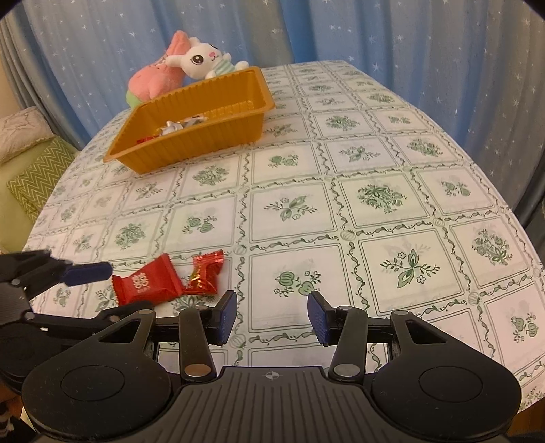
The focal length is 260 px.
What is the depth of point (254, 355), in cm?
17.5
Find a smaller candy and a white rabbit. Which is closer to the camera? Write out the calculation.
Smaller candy: pixel (204, 273), depth ≈ 20.7 cm
White rabbit: pixel (201, 60), depth ≈ 47.1 cm
Depths: 20.7 < 47.1
Answer: smaller candy
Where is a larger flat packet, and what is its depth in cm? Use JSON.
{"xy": [146, 285], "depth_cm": 20.5}
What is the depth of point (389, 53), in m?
0.614
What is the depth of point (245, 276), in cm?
22.1
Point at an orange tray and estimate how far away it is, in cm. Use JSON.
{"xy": [204, 136], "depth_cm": 33.1}
